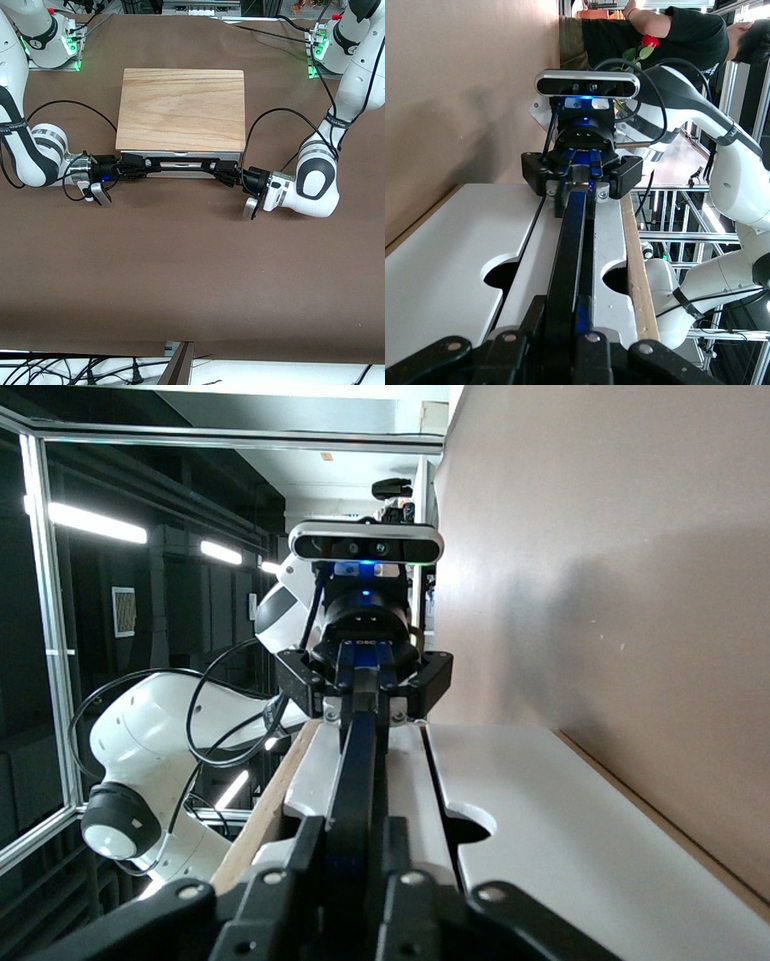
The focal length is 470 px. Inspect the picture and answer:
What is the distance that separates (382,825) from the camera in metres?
0.167

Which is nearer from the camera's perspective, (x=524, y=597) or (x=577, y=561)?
(x=577, y=561)

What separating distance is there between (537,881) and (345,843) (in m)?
0.074

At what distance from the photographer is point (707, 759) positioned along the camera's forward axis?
0.200m

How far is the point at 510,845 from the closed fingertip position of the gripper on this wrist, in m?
0.065

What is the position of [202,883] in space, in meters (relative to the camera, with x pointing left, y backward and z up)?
(0.046, -0.115, -0.052)

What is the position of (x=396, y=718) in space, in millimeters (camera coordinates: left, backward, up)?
(-5, -287, -27)

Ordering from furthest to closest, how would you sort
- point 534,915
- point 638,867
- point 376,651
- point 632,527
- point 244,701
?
point 244,701 → point 376,651 → point 632,527 → point 638,867 → point 534,915

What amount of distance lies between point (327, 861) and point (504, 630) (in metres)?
0.466

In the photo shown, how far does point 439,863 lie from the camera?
0.585 feet

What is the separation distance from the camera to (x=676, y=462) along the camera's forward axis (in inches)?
9.10

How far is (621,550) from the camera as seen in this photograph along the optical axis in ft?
0.932

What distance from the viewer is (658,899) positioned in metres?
0.156

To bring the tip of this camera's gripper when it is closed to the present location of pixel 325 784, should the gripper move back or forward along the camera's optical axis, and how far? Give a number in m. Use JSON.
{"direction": "forward", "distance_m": 0.073}

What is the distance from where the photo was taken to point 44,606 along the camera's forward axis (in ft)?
4.511

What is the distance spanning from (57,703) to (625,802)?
5.439 ft

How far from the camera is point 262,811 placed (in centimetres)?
22.1

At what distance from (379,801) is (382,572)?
208 mm

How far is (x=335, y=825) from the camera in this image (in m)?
0.146

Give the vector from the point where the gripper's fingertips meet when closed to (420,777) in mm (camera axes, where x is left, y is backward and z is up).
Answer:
(-28, -91, 3)

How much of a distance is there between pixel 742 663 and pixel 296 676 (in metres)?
0.232

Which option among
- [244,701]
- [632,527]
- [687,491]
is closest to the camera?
[687,491]

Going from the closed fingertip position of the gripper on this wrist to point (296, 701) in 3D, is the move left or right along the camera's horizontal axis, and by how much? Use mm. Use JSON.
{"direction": "left", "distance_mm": 49}

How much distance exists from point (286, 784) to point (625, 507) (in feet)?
0.848

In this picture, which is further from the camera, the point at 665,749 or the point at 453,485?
the point at 453,485

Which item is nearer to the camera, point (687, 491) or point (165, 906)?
point (165, 906)

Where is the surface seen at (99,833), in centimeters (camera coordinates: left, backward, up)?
(33.2, -53.0, -18.4)
